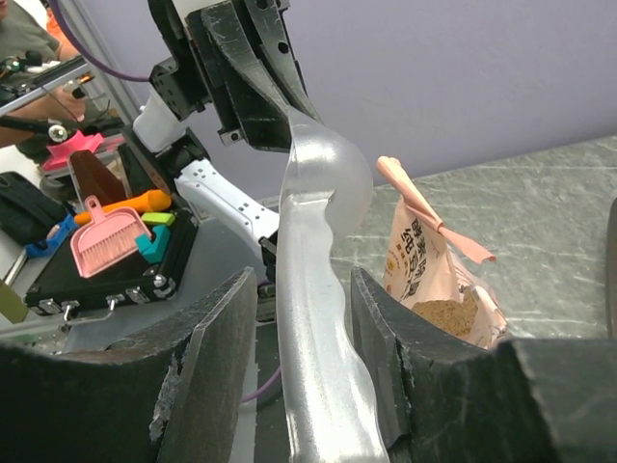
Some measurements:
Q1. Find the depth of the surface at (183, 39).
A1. About 345 mm from the camera.

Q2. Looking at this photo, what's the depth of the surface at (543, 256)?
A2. I'd say 596 mm.

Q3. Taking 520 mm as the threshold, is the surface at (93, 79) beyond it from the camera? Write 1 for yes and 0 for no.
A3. 1

